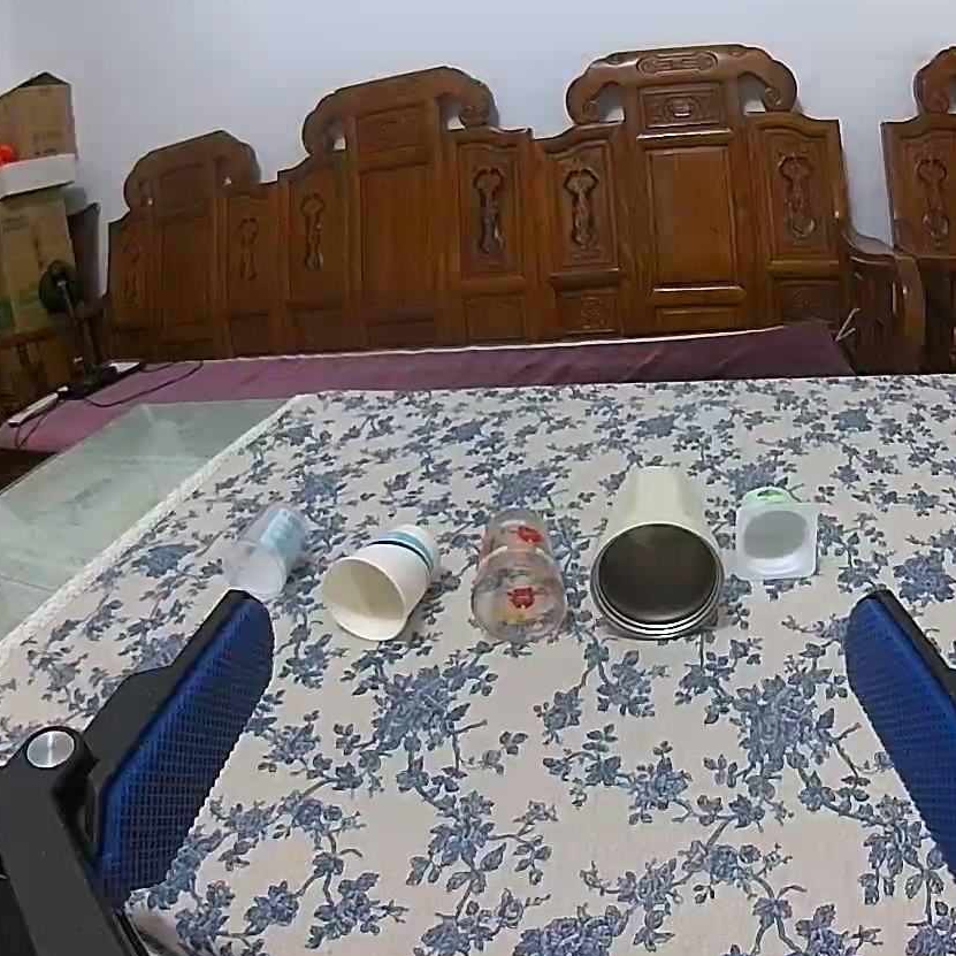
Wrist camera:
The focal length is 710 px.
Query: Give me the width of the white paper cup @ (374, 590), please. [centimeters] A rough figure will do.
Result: 6 cm.
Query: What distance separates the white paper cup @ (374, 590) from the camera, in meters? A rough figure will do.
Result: 0.49 m.
